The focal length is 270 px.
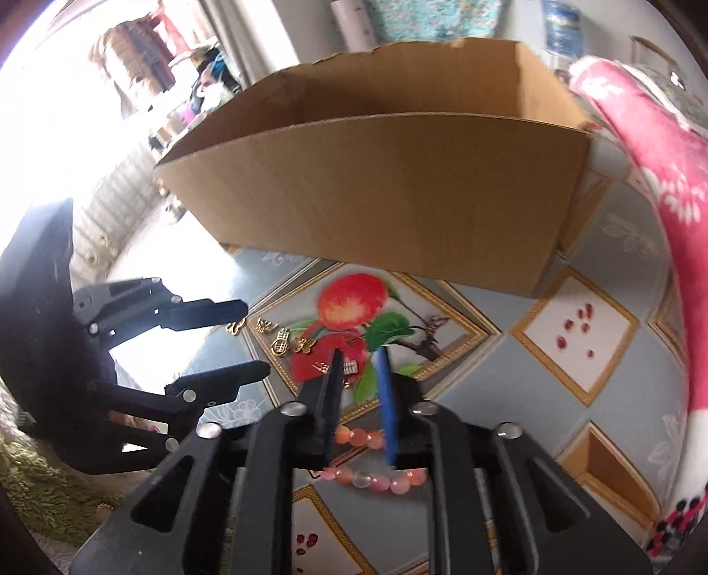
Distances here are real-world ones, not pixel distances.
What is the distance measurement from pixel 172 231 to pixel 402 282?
1666 mm

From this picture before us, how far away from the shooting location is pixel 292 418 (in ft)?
0.240

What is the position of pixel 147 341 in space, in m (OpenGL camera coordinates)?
(-0.229, -0.054, -0.221)

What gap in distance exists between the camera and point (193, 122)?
107.0 centimetres

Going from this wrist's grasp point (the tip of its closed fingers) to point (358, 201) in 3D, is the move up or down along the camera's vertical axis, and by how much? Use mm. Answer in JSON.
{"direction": "up", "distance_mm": 80}

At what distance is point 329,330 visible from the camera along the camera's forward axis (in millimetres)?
171

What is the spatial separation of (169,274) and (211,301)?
178 millimetres

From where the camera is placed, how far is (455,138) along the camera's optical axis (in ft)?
0.254

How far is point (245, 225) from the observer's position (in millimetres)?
199

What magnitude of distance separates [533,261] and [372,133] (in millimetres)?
95

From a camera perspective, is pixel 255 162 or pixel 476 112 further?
pixel 476 112

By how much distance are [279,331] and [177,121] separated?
1.869m

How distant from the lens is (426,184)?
0.102 m

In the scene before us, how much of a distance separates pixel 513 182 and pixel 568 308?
3.82 inches

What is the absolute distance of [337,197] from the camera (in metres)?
0.130

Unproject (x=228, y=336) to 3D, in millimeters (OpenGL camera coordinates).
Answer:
(-102, -36, -191)

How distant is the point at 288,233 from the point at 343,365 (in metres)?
0.113

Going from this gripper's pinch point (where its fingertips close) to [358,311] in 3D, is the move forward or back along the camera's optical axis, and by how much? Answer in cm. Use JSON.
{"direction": "forward", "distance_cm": 4.3}

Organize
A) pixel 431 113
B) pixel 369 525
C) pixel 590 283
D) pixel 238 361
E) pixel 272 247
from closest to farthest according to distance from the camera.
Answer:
pixel 431 113 < pixel 369 525 < pixel 590 283 < pixel 238 361 < pixel 272 247

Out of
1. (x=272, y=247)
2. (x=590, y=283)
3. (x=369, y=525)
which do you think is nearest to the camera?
(x=369, y=525)

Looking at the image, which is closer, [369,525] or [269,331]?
[369,525]

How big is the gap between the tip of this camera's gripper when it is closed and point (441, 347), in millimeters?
46

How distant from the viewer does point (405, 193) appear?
0.366 feet

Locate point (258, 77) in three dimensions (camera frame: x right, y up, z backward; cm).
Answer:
(-65.6, 136.2, -125.0)

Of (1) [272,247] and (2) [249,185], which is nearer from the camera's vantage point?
(2) [249,185]

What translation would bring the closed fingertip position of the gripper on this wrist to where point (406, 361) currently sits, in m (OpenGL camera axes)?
(0.024, -0.003, -0.018)

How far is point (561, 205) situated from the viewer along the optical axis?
8.0 centimetres
